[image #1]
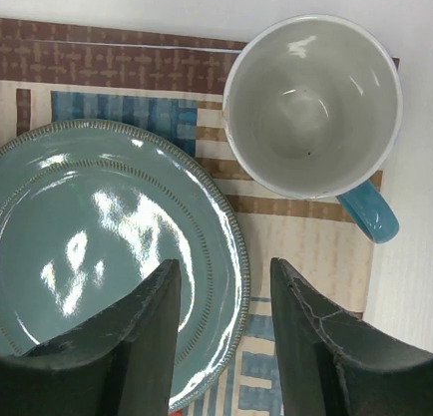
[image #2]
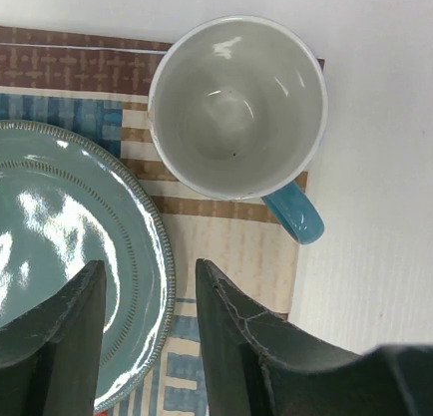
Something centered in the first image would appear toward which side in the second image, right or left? left
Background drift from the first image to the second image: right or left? left
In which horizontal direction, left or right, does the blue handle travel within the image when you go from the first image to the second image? left
